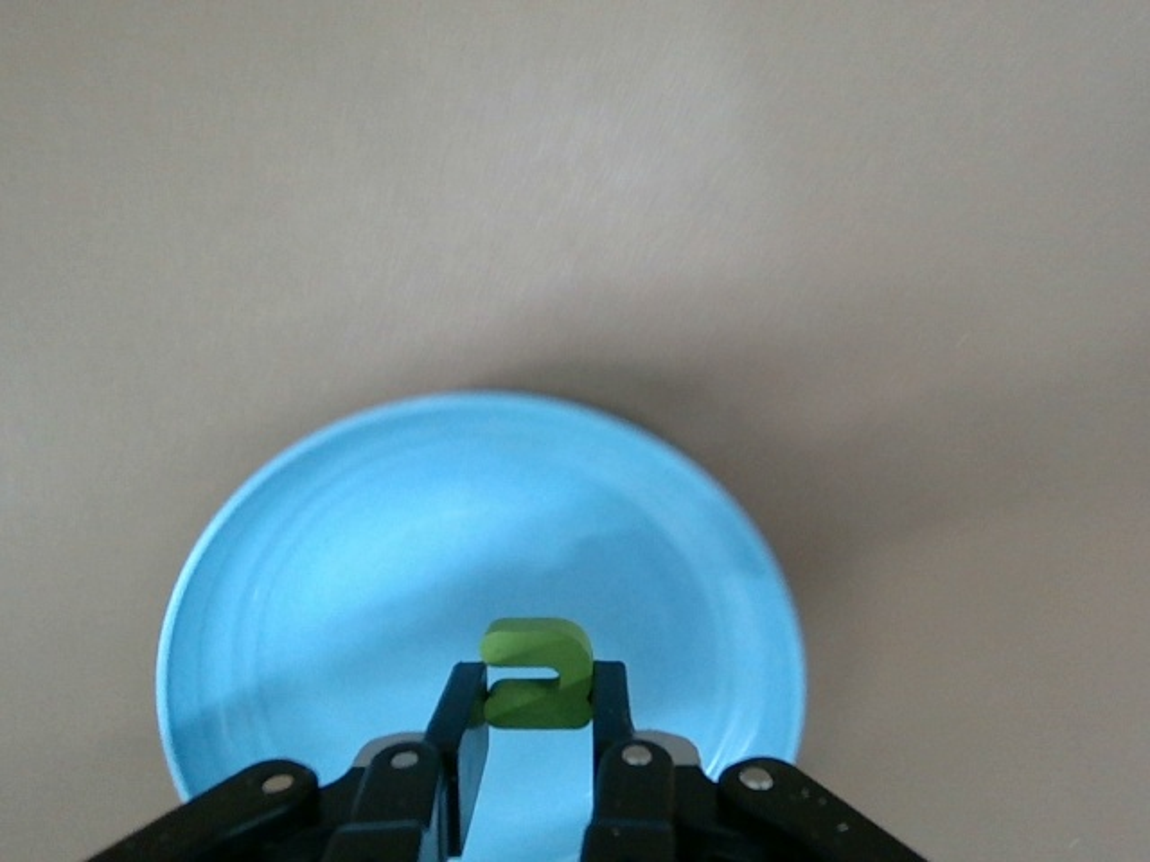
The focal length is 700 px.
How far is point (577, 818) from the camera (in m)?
0.238
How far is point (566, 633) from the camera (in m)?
0.153
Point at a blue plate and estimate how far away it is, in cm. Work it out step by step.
Pixel: (353, 573)
Endpoints: (171, 601), (781, 576)
Apparent size = √((781 − 171)² + (601 − 576)²) = 611 px
Actual size ≈ 18.1 cm
Distance = focal length × actual size ÷ apparent size = 700 × 18.1 ÷ 611 = 20.7 cm
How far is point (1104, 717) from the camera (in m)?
0.249
